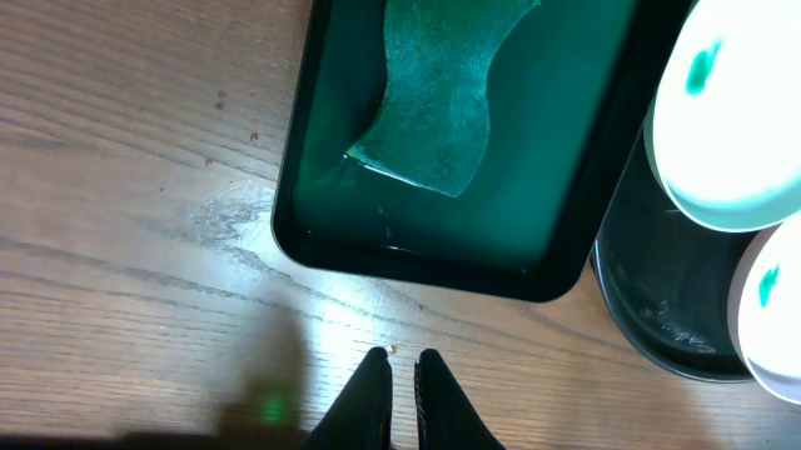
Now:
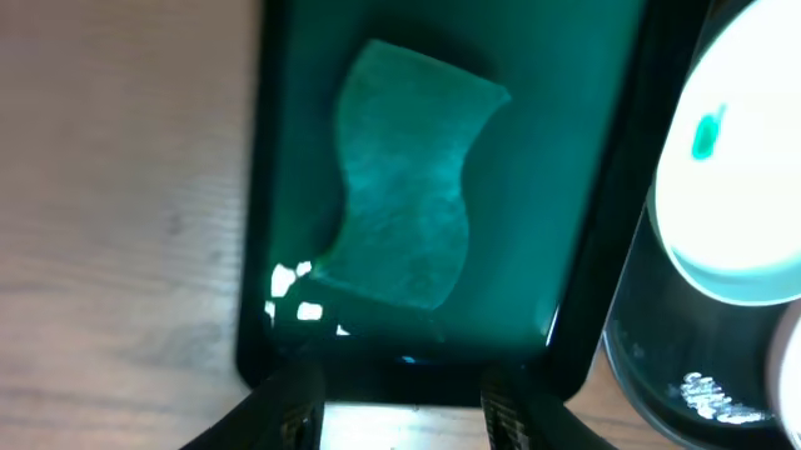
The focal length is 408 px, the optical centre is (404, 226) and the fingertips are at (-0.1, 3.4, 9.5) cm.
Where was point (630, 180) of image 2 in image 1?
[632, 102]
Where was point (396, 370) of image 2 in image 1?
[410, 259]
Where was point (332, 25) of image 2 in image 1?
out of view
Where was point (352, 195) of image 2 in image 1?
[392, 82]
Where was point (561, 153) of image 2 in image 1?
[573, 73]
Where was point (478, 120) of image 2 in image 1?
[510, 21]
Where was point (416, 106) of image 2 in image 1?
[458, 0]
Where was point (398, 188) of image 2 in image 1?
[434, 76]
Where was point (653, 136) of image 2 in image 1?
[656, 62]
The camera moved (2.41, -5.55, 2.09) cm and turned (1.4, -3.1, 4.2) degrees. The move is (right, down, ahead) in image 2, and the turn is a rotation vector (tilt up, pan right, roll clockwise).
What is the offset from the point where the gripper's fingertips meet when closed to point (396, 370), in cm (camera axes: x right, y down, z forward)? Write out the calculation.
Match in image 1: (410, 259)
Lens distortion: small
Without the rotation = (410, 259) rotated by (-1.4, 3.1, -4.2) degrees = (435, 268)
Parallax in y = 268 - 370 = -102 px
Pixels from centre = 268 - 226 = 42 px
Depth = (focal length * move down - pixels from centre * move ahead) / parallax = (408 * (-5.55) - 42 * 2.09) / (-102) = (-2264.4 - 87.78) / (-102) = -2352.18 / (-102) = 23.1 cm
Right of the camera = (x - centre x) * depth / focal length = (396 - 404) * 23.1 / 408 = -0.5 cm
Down from the camera = (y - centre y) * depth / focal length = (370 - 226) * 23.1 / 408 = 8.2 cm
From the fingertips = (right, down, depth) - fingertips = (-0.5, 8.2, 23.1) - (-0.1, 3.4, 9.5) = (-0.4, 4.8, 13.6) cm
Between the fingers? no
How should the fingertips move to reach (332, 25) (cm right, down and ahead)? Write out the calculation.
Match in image 1: out of view, so can't triangulate
Depth ≈ 18.9 cm
Right of the camera = (x - centre x) * depth / focal length = (332 - 404) * 18.9 / 408 = -3.3 cm
Down from the camera = (y - centre y) * depth / focal length = (25 - 226) * 18.9 / 408 = -9.3 cm
From the fingertips = (right, down, depth) - fingertips = (-3.3, -9.3, 18.9) - (-0.1, 3.4, 9.5) = (-3.2, -12.7, 9.4) cm
Between the fingers? no
